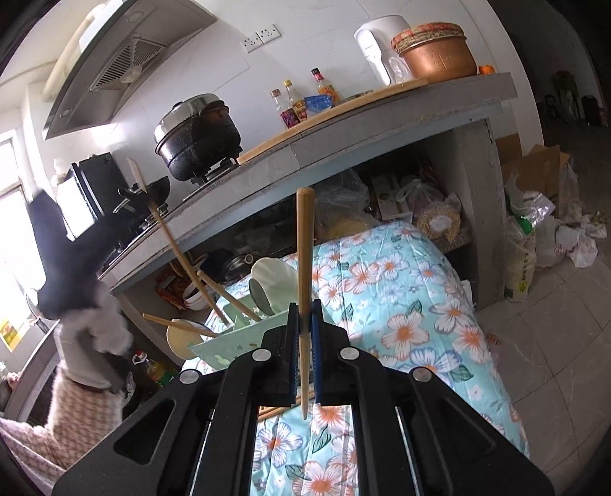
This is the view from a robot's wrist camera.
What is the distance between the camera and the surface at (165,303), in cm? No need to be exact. ~103 cm.
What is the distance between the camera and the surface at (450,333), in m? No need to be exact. ~0.25 m.
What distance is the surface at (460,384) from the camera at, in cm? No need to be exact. ~19 cm.
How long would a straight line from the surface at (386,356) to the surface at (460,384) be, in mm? ~113 mm.
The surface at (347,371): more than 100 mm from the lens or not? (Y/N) N.
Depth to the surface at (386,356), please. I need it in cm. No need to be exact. ~28 cm.
